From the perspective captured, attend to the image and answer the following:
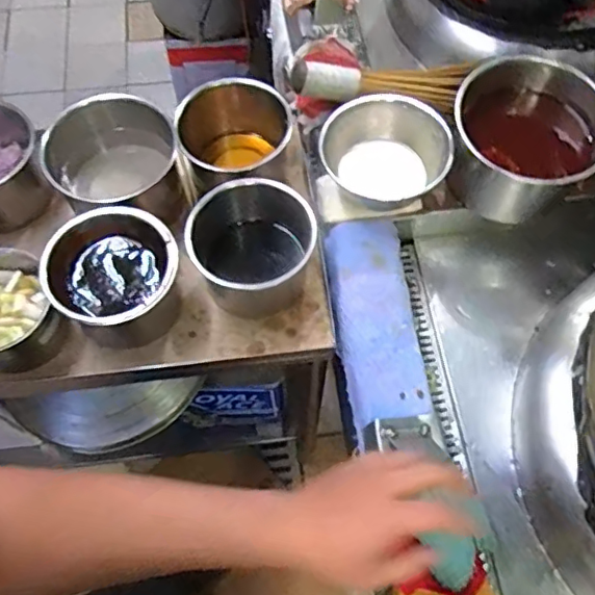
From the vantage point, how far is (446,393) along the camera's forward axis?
0.786 meters

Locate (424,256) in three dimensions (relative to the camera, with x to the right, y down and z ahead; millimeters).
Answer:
(186, -60, 878)

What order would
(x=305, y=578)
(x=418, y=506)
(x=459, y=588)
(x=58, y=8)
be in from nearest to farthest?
(x=418, y=506) < (x=459, y=588) < (x=305, y=578) < (x=58, y=8)

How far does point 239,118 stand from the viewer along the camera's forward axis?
89.3 cm

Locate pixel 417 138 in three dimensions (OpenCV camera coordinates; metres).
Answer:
(0.158, -0.209, 0.792)

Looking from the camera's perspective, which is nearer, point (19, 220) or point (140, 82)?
point (19, 220)

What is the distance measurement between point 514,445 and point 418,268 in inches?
10.70

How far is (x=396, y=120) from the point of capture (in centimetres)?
77.7

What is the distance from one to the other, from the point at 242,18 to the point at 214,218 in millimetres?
922

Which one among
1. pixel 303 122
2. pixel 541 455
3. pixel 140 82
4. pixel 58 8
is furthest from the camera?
pixel 58 8

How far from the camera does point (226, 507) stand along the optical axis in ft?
1.476

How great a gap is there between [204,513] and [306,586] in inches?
39.52

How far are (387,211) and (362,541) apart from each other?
475 mm

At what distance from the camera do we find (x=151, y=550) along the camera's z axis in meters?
0.413

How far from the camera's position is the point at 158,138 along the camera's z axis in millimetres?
886

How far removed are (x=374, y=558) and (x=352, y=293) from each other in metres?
0.391

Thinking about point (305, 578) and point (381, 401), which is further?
point (305, 578)

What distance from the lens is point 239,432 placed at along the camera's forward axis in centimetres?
119.6

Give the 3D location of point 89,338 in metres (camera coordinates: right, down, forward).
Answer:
(-0.267, 0.053, 0.775)

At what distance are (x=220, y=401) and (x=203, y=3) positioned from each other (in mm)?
924

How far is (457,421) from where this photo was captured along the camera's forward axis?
2.521 feet

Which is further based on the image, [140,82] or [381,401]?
[140,82]

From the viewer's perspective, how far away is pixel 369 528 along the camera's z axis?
0.453 metres
